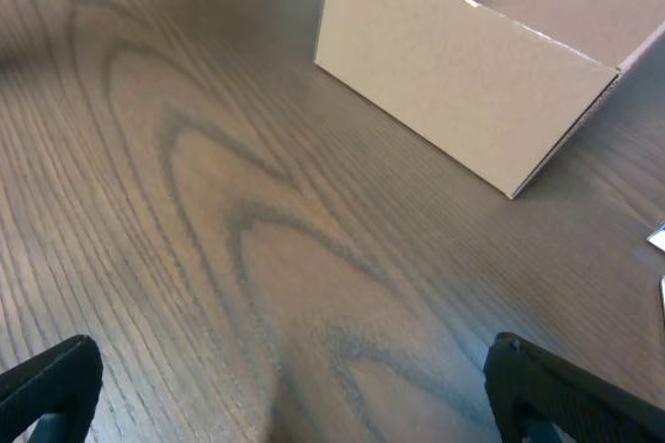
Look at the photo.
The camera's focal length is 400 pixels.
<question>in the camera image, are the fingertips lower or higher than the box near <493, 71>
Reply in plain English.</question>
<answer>The fingertips are lower in the camera image.</answer>
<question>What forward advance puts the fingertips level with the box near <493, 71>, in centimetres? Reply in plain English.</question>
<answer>The remaining forward travel before the fingers are even with the box near <493, 71> is 16.4 cm.</answer>
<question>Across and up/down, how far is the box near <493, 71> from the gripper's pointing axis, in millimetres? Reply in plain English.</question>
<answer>To line the gripper up with the box near <493, 71> in its own frame, it should move 113 mm right and 54 mm up.</answer>
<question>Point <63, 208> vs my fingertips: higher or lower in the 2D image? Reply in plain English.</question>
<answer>In the 2D image, point <63, 208> appears higher than the fingertips.</answer>
